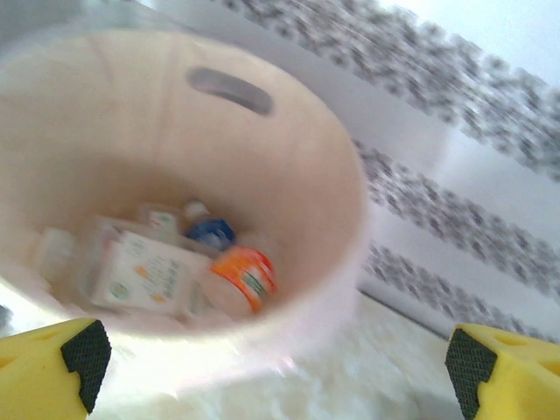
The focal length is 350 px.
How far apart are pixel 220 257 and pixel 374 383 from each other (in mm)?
320

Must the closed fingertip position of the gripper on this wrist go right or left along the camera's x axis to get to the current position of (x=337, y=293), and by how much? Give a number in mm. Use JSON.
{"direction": "right", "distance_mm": 37}

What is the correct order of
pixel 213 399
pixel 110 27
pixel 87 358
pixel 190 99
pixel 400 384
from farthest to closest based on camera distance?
pixel 400 384 → pixel 213 399 → pixel 190 99 → pixel 110 27 → pixel 87 358

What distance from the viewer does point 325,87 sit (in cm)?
35.6

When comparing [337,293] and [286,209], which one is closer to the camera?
[337,293]

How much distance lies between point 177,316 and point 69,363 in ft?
0.755

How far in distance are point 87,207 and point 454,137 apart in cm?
37.7

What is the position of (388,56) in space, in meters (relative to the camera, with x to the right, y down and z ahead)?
(0.105, -0.143, 0.312)

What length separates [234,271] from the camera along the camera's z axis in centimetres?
29.7

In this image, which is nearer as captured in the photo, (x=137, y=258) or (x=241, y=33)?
(x=137, y=258)

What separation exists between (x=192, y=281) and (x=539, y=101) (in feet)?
1.121

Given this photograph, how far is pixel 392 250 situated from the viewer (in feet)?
1.589

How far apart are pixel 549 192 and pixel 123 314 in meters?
0.416

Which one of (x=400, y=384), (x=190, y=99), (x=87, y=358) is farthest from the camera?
(x=400, y=384)

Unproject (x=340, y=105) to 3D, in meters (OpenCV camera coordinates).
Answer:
(0.070, -0.114, 0.363)

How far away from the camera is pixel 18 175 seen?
0.836 ft

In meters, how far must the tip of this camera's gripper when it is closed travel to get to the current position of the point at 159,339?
0.086

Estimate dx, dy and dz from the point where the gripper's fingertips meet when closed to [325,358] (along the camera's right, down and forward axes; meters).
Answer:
(0.070, 0.169, 0.385)

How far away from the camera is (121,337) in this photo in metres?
0.154

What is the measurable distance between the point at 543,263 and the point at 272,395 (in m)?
0.364

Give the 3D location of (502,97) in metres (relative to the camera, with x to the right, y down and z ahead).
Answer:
(0.201, -0.101, 0.299)

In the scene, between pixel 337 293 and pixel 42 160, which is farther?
pixel 42 160

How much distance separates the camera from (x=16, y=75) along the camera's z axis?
0.749 feet

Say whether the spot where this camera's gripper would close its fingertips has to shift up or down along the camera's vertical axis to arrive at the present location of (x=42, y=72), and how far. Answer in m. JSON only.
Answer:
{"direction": "up", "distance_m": 0.135}

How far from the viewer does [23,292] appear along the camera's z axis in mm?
195

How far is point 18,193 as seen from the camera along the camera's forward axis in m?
0.258

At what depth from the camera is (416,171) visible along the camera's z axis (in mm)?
383
